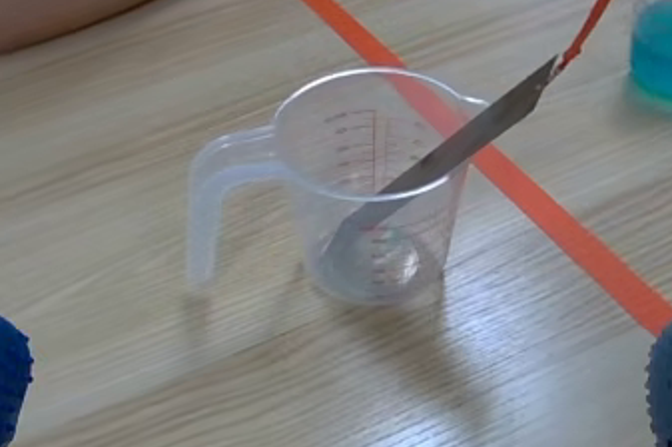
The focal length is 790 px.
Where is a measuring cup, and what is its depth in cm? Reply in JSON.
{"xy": [343, 136], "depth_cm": 39.4}
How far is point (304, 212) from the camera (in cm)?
35.7
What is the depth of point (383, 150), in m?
0.395
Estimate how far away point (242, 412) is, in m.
0.363
